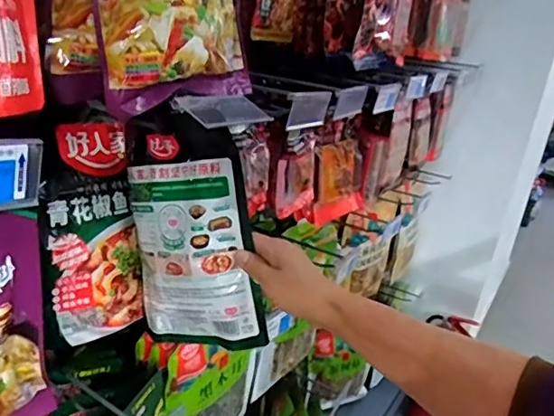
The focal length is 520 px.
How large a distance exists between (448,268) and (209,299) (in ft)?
4.321

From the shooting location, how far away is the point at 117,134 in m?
0.590

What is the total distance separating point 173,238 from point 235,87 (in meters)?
0.172

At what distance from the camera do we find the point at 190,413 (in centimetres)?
80.7

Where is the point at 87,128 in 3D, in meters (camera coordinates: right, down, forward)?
(-0.206, -0.086, 0.561)

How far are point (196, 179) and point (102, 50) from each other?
0.153m

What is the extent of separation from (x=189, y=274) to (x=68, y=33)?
255mm

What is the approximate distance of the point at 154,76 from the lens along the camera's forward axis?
0.449 m

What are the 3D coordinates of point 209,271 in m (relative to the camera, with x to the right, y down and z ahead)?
(-0.070, 0.066, 0.533)

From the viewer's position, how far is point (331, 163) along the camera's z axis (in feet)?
3.082

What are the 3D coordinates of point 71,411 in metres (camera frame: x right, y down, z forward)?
(-0.255, 0.253, 0.642)

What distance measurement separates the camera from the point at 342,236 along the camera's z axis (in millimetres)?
1321

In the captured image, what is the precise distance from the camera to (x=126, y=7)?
0.419 metres

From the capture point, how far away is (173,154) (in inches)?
20.90

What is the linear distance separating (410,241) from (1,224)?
141.3 cm

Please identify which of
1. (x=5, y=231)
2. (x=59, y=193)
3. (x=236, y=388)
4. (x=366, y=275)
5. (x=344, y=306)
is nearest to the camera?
(x=5, y=231)

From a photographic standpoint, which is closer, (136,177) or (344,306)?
(344,306)

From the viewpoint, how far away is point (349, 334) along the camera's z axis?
18.49 inches

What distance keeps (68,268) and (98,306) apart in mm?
56

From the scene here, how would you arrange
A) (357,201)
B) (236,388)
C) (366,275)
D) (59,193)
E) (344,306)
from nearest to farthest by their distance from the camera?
(344,306), (59,193), (236,388), (357,201), (366,275)

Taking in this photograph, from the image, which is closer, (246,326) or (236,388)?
(246,326)

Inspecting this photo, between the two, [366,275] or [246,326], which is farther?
[366,275]

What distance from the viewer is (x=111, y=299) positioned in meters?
0.573
